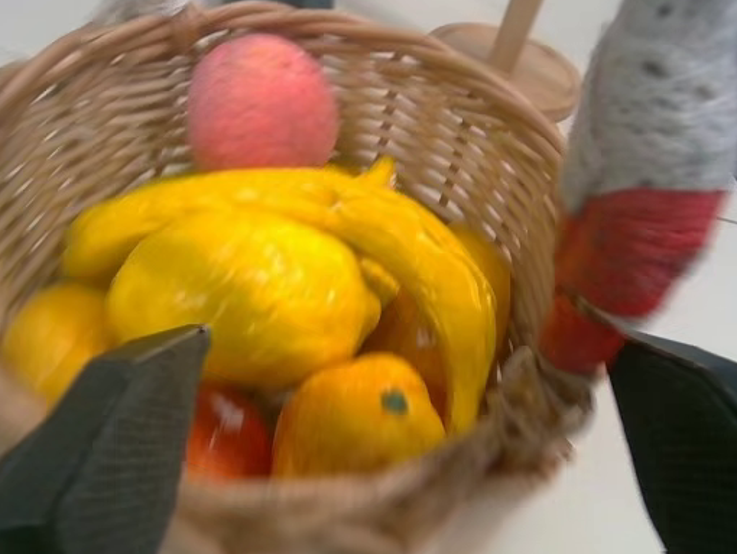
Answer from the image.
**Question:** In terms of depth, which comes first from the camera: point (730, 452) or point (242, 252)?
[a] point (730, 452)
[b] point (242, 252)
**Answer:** a

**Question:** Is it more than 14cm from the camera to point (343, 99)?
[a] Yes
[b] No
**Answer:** a

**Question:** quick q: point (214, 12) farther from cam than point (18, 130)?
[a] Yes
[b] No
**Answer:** a

